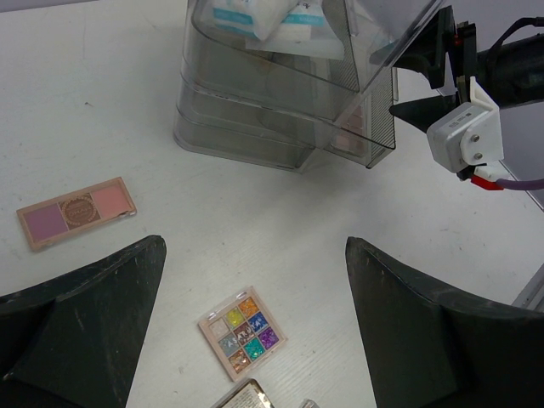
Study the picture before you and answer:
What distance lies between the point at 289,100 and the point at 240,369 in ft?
0.915

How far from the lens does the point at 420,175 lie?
540 mm

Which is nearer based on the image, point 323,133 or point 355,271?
point 355,271

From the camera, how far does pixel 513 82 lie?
0.286 metres

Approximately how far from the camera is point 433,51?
30.1cm

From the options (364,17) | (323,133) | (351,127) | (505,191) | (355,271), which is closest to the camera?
(355,271)

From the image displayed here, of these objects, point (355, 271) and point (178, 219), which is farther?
point (178, 219)

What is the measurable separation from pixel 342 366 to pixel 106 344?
1.104 ft

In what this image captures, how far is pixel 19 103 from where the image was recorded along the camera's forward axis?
38.5 centimetres

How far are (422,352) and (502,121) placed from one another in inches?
29.04

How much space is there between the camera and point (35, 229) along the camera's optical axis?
0.333m

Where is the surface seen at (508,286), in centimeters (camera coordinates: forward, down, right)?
(49.9, 12.0, 36.7)

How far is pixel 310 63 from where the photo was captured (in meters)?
0.316

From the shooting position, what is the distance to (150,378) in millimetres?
314

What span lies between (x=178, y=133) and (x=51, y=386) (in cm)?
36.2

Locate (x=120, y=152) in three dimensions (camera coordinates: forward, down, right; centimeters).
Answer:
(39.8, -6.6, -17.4)

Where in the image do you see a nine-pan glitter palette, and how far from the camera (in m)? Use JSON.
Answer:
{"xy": [243, 331], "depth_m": 0.352}

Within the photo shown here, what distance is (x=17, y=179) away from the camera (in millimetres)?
350

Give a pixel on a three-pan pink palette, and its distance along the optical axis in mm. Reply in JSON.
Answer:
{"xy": [76, 212], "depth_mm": 350}
